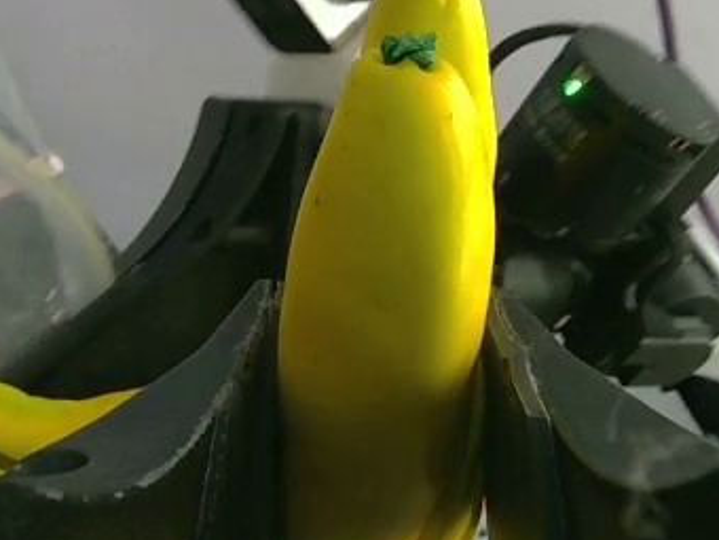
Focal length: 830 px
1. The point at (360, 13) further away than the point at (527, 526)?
yes
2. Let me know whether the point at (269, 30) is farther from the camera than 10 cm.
yes
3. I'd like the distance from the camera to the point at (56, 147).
around 74.6 cm
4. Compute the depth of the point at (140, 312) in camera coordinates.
around 22.0 cm
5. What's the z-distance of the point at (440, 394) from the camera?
around 11.1 cm
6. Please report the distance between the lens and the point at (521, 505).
around 9.2 cm
